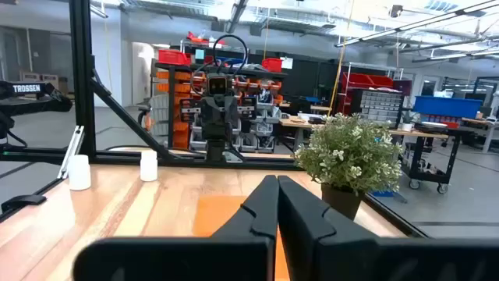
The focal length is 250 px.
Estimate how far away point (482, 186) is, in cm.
349.9
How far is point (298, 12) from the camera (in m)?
4.797
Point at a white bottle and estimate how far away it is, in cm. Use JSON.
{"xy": [148, 155], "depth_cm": 62.0}
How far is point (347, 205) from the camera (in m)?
0.484
